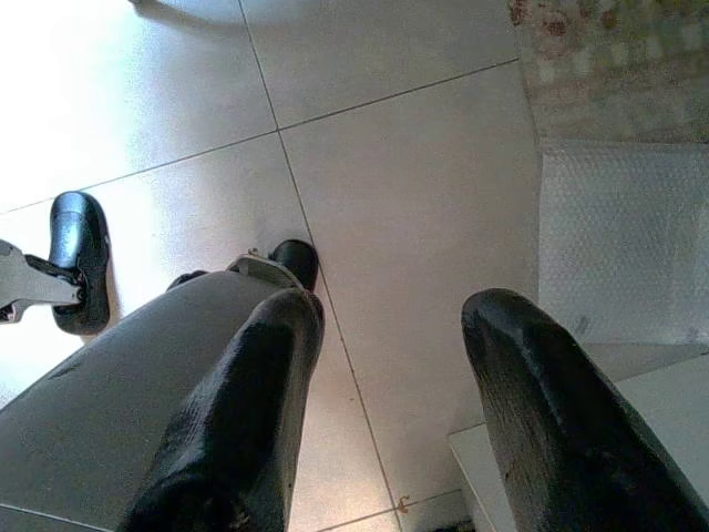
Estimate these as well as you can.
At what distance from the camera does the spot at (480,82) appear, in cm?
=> Around 61.6 centimetres
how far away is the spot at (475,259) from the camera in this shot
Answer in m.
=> Around 0.640 metres
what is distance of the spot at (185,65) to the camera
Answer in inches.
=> Around 23.4 inches
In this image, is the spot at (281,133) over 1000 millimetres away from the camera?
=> No
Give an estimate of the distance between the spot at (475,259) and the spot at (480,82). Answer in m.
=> Around 0.249 metres
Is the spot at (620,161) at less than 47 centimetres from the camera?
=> No
